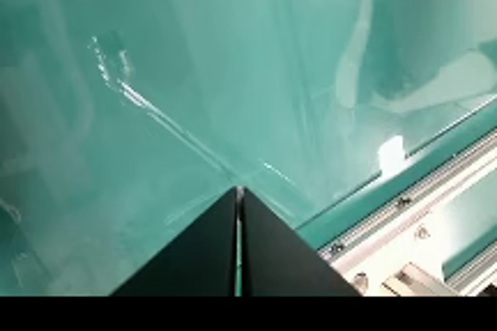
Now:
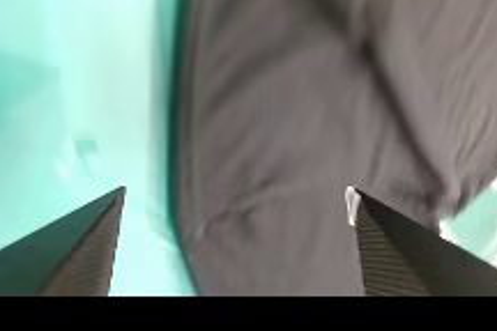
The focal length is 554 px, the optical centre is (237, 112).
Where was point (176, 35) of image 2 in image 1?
out of view
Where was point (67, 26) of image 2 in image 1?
out of view
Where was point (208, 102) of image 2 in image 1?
out of view
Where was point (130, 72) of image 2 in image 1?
out of view
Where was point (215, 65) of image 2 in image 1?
out of view
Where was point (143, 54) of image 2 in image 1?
out of view
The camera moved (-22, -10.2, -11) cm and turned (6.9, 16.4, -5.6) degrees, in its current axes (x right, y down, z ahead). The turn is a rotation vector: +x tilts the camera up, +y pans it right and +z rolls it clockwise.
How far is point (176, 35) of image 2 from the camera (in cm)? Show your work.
Match in image 1: out of view, so can't triangulate
Depth by eye ≈ 23.3 cm
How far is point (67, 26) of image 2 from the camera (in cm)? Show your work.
Match in image 1: out of view, so can't triangulate
Depth by eye ≈ 19.9 cm
